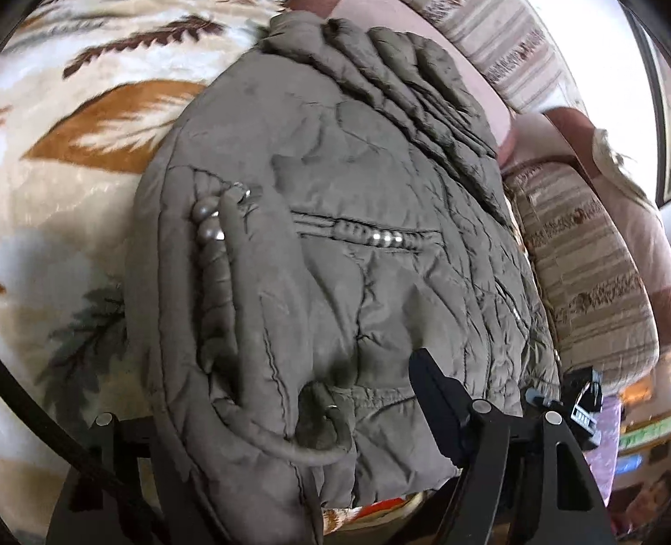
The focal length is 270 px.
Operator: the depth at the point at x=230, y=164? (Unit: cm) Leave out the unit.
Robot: 10.2
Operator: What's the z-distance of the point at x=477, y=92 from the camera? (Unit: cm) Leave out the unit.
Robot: 55.0
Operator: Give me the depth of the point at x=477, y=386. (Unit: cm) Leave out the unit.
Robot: 16.3
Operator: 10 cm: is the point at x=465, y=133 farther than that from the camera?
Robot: Yes
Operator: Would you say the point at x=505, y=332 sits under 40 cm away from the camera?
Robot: Yes
